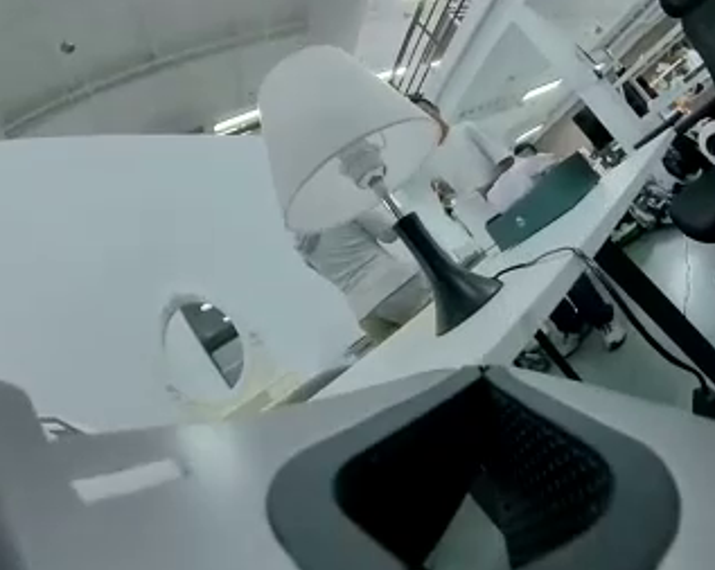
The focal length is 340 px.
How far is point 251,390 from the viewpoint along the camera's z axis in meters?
2.14

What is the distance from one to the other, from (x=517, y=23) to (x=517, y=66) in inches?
64.24

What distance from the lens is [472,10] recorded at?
2616 millimetres

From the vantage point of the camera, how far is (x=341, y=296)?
2.41m

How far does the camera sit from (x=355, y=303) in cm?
149.2

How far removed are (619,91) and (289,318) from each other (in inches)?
127.21

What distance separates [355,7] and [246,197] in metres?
4.15

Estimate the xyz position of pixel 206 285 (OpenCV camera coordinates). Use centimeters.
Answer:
(-94.3, 2.4, 225.6)

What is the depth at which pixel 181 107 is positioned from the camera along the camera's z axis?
6.02 m

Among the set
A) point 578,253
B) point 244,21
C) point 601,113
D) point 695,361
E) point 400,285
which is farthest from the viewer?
point 244,21

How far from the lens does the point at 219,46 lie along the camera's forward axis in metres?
5.13

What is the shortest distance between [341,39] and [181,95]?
3084mm

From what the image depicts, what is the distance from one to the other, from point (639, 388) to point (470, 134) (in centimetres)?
136.9

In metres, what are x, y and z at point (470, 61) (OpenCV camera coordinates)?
(1.112, -2.482, 3.141)

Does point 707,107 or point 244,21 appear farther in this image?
point 244,21

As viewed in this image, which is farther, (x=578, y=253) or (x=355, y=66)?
(x=355, y=66)

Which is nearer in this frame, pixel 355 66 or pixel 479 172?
pixel 355 66

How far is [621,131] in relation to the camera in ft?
7.06

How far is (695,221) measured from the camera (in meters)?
0.64

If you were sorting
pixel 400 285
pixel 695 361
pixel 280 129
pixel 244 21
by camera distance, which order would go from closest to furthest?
pixel 280 129 < pixel 695 361 < pixel 400 285 < pixel 244 21

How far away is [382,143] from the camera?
41.3cm

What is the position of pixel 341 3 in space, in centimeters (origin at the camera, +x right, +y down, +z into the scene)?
(-60.2, -433.1, 446.7)

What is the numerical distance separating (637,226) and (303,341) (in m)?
2.48
